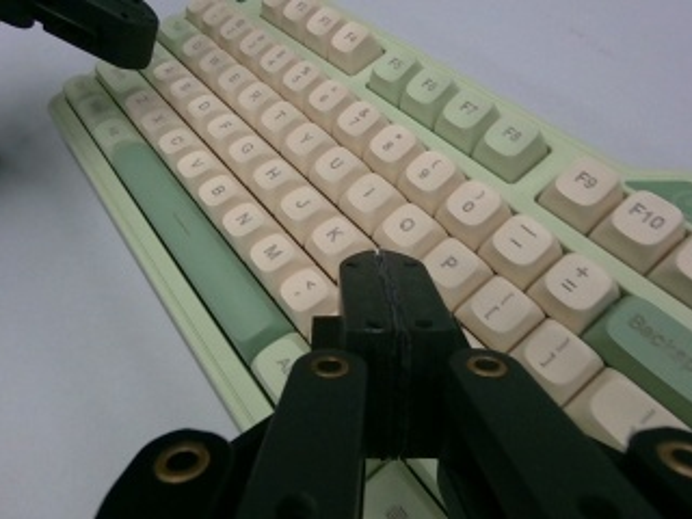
Q: Estimate the distance that separates the point at (78, 360) and the point at (18, 455).
[A] 17mm
[B] 36mm
[C] 79mm
[D] 8mm
A: B
Q: If I'm looking through this camera, how far away is the point at (191, 362)?
[A] 170mm
[B] 257mm
[C] 390mm
[D] 112mm
A: A
Q: If I'm looking through this camera, how far away is the point at (122, 191)?
[A] 293mm
[B] 191mm
A: B
Q: How far away does the point at (18, 455) sit from the point where this was shot?
[A] 161mm
[B] 73mm
A: A
Q: how about the point at (223, 132), is it farther than 400mm from the camera
[A] Yes
[B] No
A: B
Q: Say how far the point at (223, 132) is from the point at (122, 191).
[A] 48mm
[B] 27mm
A: A
Q: Tell me the distance from the viewpoint to the point at (137, 478).
[A] 103mm
[B] 52mm
[C] 13mm
[D] 26mm
A: B
Q: What is the direct line distance between the point at (282, 251) and the point at (191, 362)?
[A] 39mm
[B] 56mm
A: B
